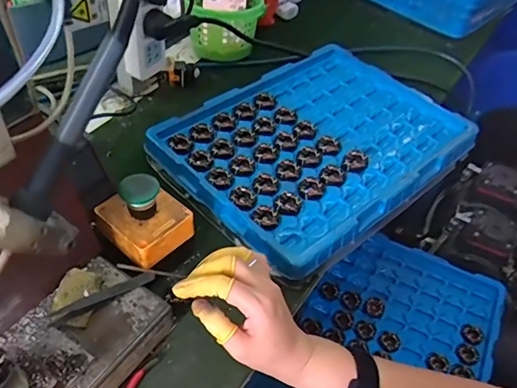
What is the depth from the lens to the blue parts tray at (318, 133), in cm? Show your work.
Opposite edges: (144, 149), (476, 128)
True size across the view ≈ 44.1 cm
Size in pixels = sqrt((476 - 144)^2 + (149 - 128)^2) = 333 px
Focal length ≈ 460 px
Distance = focal length * true size / size in pixels = 460 * 44.1 / 333 = 60.9 cm
